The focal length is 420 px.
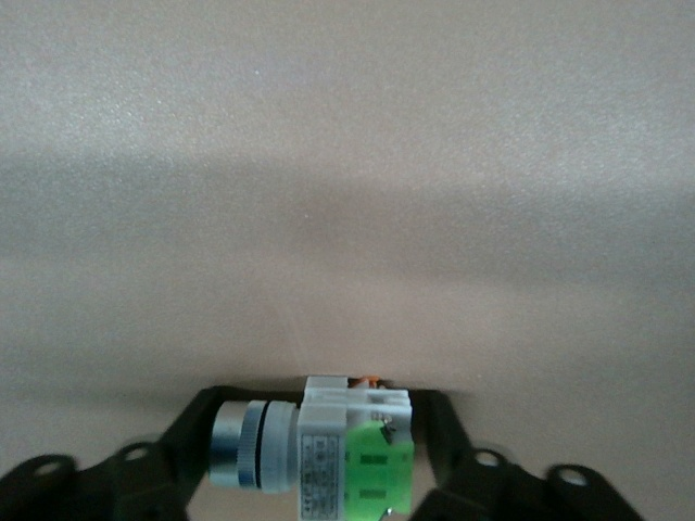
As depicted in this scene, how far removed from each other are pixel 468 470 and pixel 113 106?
0.476ft

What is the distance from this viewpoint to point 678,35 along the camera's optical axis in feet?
0.39

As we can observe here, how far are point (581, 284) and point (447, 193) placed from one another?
0.175ft

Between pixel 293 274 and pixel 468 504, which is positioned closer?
pixel 468 504

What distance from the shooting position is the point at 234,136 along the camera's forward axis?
128 mm

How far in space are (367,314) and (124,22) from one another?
0.11 meters

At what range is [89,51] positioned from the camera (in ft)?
0.41

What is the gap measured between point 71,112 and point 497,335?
0.15m

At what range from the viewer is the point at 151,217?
0.440 ft

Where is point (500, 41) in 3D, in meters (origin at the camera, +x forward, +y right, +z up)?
(0.121, 0.043, 0.065)

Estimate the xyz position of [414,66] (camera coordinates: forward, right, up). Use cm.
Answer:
(12.3, 1.9, 5.8)

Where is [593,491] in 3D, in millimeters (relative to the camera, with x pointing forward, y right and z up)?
(96, 56, -52)

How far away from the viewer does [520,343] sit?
14.1cm

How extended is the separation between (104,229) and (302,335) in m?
0.07

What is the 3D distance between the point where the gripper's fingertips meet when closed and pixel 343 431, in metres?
0.05

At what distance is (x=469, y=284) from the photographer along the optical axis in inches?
5.39

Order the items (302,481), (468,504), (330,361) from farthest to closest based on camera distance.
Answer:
(330,361), (302,481), (468,504)

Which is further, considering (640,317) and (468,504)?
(640,317)

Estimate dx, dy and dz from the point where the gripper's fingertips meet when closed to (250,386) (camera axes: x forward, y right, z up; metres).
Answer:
(-0.019, -0.025, 0.020)

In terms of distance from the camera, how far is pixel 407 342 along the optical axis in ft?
0.46

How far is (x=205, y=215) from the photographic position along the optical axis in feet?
0.44

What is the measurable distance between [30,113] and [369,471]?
14.9 cm

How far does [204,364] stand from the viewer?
14.4 centimetres

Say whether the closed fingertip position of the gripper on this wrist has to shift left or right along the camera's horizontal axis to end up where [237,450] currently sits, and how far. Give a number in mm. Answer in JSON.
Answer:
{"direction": "left", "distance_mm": 23}

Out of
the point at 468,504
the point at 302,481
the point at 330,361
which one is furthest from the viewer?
the point at 330,361
